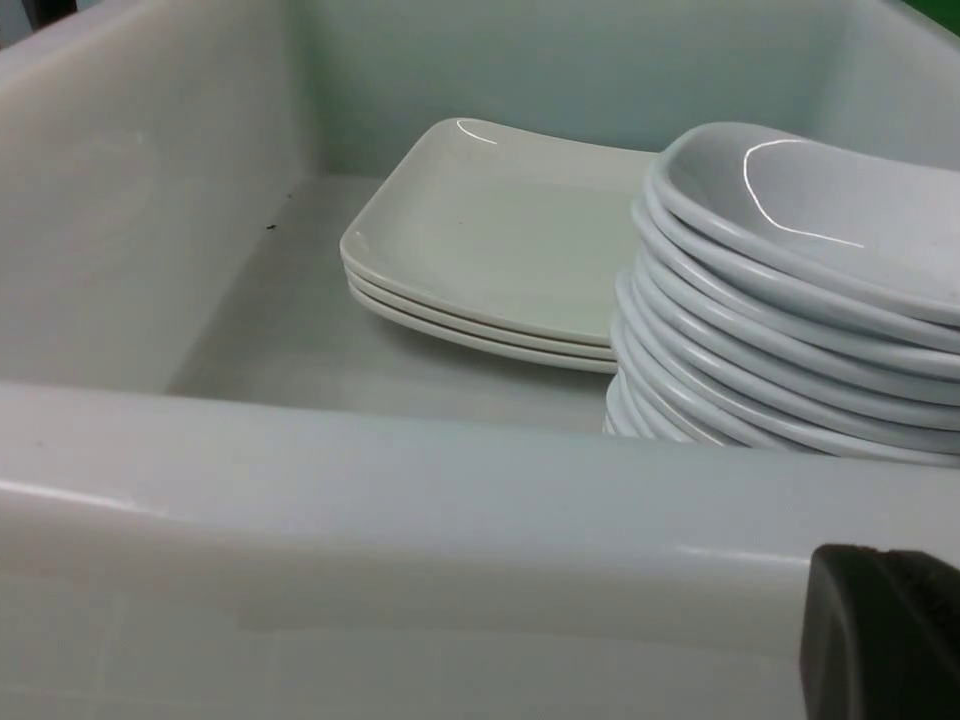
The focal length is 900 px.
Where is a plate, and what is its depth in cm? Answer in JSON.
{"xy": [397, 316], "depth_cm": 41.4}
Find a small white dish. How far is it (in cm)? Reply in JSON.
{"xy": [934, 243], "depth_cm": 27.9}
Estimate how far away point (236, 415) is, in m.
0.153
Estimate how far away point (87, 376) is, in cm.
34.8
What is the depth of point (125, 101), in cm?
36.6
